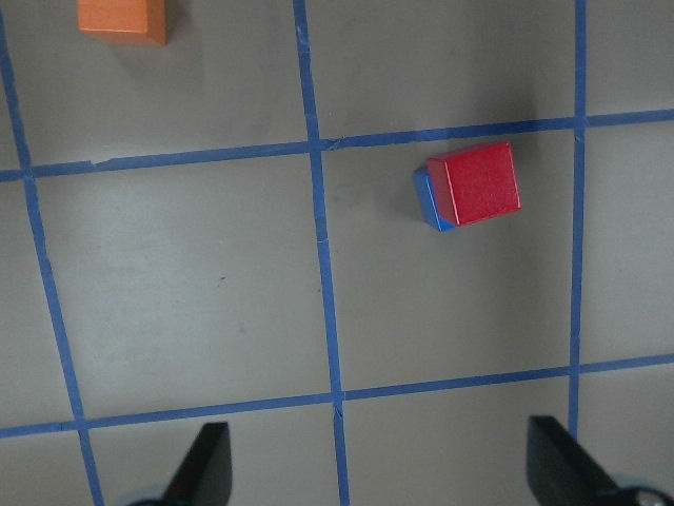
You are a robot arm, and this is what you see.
- the spot at pixel <499, 273> distance to camera (cm): 46.2
- distance camera to the spot at pixel <144, 161> (cm): 41.9
- the spot at pixel <174, 78> distance to camera (cm): 40.6
